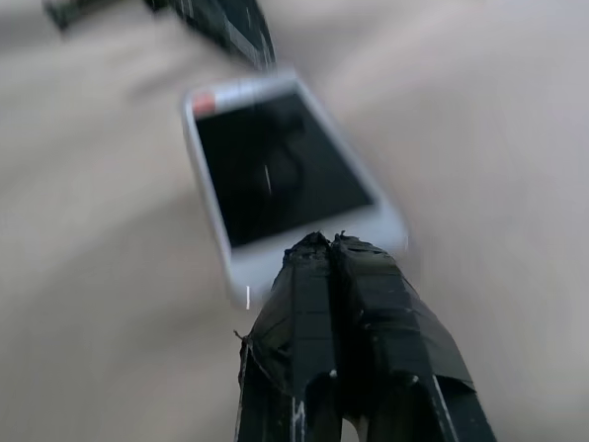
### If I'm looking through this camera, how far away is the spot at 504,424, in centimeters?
Looks like 9.8 centimeters.

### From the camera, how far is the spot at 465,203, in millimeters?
The spot at 465,203 sits about 141 millimeters away.

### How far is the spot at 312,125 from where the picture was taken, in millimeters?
Approximately 173 millimeters.

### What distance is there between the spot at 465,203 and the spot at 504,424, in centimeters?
Roughly 7.3 centimeters.

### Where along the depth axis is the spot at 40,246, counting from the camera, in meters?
The depth is 0.151 meters.

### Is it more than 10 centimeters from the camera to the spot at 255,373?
No

